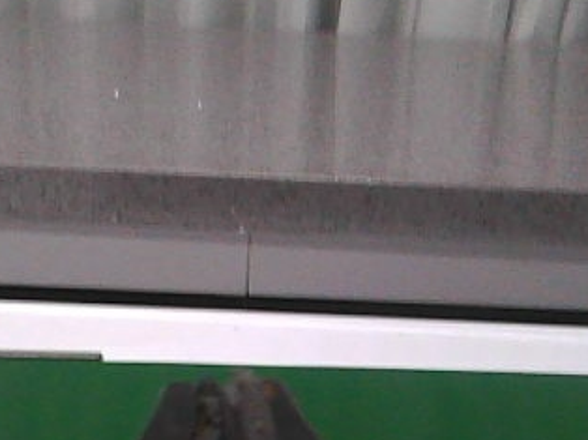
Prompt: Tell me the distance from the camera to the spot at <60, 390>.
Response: It's about 38.5 centimetres away.

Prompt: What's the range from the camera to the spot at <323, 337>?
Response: Looks like 60.0 centimetres.

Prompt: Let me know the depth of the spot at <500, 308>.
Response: Somewhere near 64.3 centimetres.

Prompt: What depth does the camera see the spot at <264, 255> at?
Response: Roughly 61.8 centimetres from the viewpoint.

